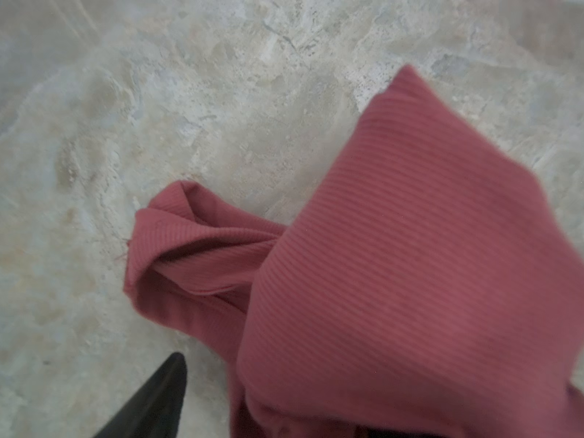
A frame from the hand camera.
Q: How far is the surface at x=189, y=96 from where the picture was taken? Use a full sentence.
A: The range from the camera to the surface at x=189, y=96 is 14.1 centimeters.
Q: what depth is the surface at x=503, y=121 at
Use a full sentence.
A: In camera coordinates, the surface at x=503, y=121 has a depth of 16.0 centimeters.
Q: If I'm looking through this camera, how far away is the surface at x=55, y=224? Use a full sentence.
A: The camera is separated from the surface at x=55, y=224 by 11.8 centimeters.
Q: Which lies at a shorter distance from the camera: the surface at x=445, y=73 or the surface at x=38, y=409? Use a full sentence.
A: Between the surface at x=445, y=73 and the surface at x=38, y=409, the one more in the foreground is the surface at x=38, y=409.
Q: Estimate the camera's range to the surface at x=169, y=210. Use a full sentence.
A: The distance from the camera to the surface at x=169, y=210 is 11.4 centimeters.
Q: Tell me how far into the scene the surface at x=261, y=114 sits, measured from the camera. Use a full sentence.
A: The z-distance from the camera to the surface at x=261, y=114 is 14.4 centimeters.
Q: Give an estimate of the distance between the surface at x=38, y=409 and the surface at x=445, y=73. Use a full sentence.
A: A string stretched from the surface at x=38, y=409 to the surface at x=445, y=73 would measure 27.6 centimeters.
